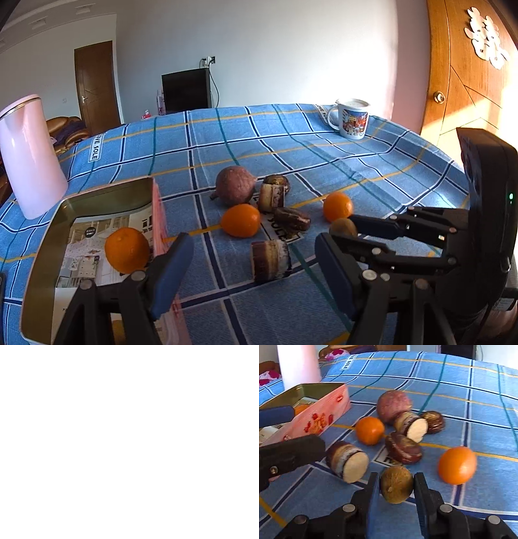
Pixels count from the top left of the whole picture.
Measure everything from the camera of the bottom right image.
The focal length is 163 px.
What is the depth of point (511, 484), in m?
0.13
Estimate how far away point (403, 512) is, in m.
0.12
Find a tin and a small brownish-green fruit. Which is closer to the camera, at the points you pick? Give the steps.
Tin: at (319, 415), depth ~ 21.5 cm
Small brownish-green fruit: at (396, 484), depth ~ 10.8 cm
Depths: 10.8 < 21.5
Closer: small brownish-green fruit
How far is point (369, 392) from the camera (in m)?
0.34
